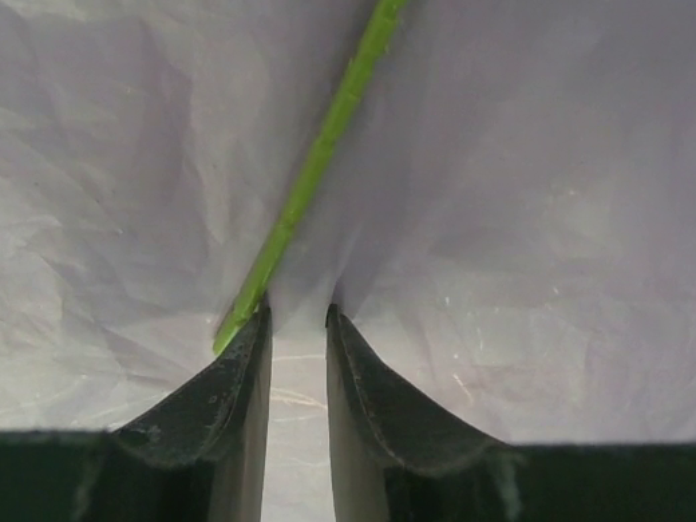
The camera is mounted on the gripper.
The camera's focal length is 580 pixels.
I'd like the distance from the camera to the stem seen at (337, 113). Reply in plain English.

Depth: 11.9 cm.

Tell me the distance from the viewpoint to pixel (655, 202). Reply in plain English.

Close to 13.5 cm.

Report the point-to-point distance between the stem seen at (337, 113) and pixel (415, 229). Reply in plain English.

Estimated: 3.4 cm.

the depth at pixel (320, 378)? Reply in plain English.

Depth: 16.0 cm.

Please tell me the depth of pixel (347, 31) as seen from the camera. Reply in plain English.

Close to 11.2 cm.

